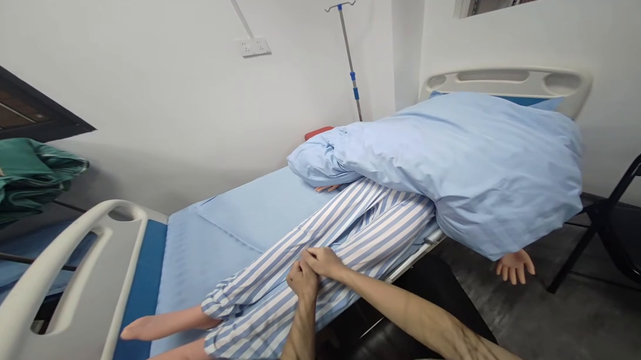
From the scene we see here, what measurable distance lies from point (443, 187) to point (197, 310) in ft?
2.408

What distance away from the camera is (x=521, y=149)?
1.180 feet

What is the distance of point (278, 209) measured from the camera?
0.862 meters

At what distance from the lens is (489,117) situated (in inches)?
17.19

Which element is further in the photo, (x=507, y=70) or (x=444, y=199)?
(x=507, y=70)

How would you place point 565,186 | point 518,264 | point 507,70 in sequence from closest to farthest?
point 565,186, point 518,264, point 507,70

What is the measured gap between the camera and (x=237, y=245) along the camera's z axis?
2.527 ft

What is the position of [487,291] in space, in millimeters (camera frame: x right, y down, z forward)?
(867, 768, 814)

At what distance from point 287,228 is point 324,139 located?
1.667 feet

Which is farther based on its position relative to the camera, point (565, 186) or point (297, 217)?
point (297, 217)

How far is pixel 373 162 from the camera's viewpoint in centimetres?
54.7

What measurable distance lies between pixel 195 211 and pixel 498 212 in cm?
123.8

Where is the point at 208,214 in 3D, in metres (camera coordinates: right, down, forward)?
(-0.524, 0.218, 0.988)

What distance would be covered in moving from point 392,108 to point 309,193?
1153 millimetres

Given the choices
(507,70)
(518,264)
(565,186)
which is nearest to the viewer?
(565,186)

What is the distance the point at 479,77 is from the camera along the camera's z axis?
92.9 centimetres

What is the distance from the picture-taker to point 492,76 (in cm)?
86.7

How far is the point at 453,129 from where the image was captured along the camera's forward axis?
1.467ft

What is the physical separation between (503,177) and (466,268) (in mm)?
953

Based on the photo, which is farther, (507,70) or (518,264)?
(507,70)

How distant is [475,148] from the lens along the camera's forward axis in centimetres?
38.4

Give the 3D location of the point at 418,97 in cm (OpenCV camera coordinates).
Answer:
(84.4, -93.0, 144.2)

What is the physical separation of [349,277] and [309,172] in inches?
20.69
